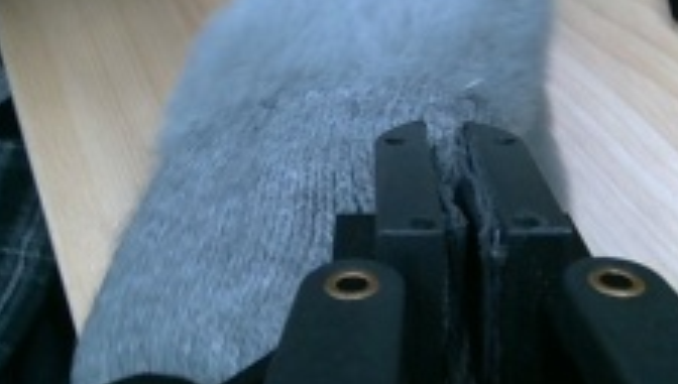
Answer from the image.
I'd like to know which is nearer the camera: pixel 343,337 or pixel 52,152.

pixel 343,337

I'd like to know which is nearer the camera: pixel 640,49 or pixel 522,340.

pixel 522,340

How much distance lies between pixel 337,328 and pixel 640,49, point to point (centimetres)? Just the number.

23.0

Quick one: depth of pixel 564,349 (centimetres)? Just the number.

6.9

Tell me how far into the scene pixel 337,328 sits, measured from the camera. Report lengths in centimetres. Just the number.

6.4

Roughly how far is pixel 52,152 from pixel 343,337 in the actual scene (centimetres)? Just the number.

24.7

What distance separates pixel 425,261 from the camera (centimetres)? Just the number.

7.6

Can you measure pixel 425,261 to pixel 564,349 (centimetres)? Just the number.

1.8

